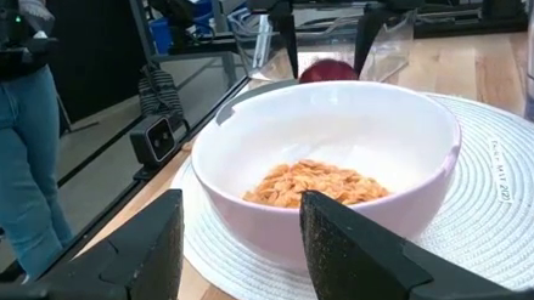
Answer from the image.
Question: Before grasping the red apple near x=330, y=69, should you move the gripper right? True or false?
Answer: true

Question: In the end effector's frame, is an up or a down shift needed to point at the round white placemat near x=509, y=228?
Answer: down

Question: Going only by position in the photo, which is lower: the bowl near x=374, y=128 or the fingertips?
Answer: the fingertips

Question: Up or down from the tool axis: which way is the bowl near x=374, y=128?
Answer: down

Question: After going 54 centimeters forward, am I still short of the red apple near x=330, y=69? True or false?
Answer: false

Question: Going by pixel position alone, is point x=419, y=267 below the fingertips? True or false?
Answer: true

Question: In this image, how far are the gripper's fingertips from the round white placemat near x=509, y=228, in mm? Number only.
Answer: 277

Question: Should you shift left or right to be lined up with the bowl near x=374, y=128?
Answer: right

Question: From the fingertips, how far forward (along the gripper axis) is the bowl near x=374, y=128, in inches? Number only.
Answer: 8.7

